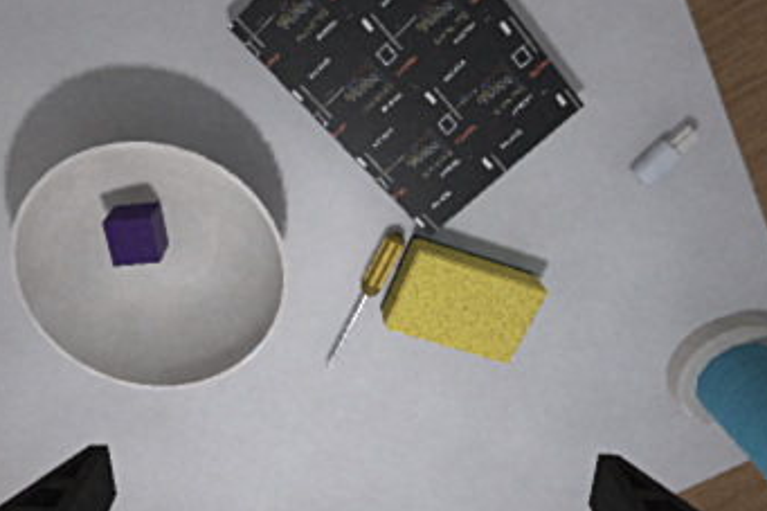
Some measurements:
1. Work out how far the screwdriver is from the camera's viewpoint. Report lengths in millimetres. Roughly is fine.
Somewhere near 437mm.
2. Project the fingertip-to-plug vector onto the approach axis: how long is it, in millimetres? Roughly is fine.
Something like 303mm.
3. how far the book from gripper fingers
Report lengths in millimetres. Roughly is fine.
Around 295mm, I'd say.
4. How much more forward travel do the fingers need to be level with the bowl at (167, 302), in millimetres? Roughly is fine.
291mm or so.
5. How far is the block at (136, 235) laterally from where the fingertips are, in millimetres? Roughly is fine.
Close to 131mm left.
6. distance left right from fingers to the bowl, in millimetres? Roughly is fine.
Best guess: 127mm left.
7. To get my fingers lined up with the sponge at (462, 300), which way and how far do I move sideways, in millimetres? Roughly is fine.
Looks like 75mm right.
